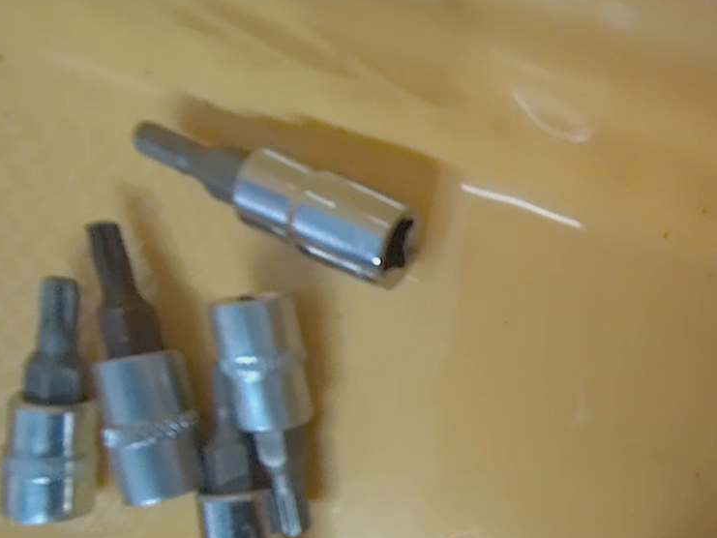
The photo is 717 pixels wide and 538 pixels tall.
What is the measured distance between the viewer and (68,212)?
0.121 meters

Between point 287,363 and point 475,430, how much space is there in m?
0.030

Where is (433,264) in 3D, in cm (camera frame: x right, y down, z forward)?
(1.2, -0.1, 10.1)

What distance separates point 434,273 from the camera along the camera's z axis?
101 mm

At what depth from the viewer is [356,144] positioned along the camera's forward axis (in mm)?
103

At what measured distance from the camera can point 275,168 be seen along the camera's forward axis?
97mm

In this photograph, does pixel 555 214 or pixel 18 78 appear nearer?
pixel 555 214

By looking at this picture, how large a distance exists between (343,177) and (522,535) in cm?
5.9

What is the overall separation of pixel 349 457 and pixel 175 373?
0.028 metres

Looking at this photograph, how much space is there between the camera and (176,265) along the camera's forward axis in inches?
4.56

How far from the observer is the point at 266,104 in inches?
4.21

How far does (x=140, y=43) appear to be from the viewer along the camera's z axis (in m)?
0.112

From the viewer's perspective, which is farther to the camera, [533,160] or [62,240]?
[62,240]

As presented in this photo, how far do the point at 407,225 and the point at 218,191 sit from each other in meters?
0.026

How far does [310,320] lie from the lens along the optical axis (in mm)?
110

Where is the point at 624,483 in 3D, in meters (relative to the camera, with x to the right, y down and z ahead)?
(0.041, 0.032, 0.095)

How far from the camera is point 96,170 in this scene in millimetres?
118

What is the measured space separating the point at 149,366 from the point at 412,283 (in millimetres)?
39

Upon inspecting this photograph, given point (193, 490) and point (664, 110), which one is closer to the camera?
point (664, 110)

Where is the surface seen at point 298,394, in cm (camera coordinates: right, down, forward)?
(-0.8, 1.8, 10.7)
